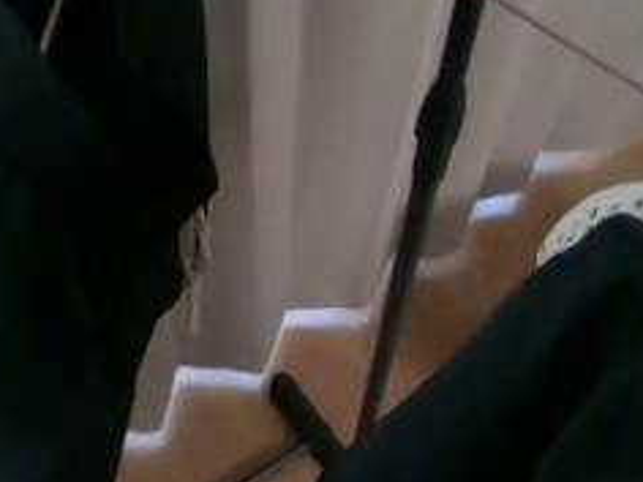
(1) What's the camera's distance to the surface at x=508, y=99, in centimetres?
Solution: Approx. 124.4 cm
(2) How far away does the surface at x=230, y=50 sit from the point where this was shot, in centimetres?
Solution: Approx. 81.4 cm
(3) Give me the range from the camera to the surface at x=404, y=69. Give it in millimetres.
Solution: Approx. 1054 mm
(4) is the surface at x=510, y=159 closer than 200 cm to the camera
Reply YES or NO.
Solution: YES
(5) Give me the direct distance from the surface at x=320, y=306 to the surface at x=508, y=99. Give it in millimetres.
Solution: Approx. 422 mm
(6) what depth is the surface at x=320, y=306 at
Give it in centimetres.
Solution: Approx. 140.8 cm
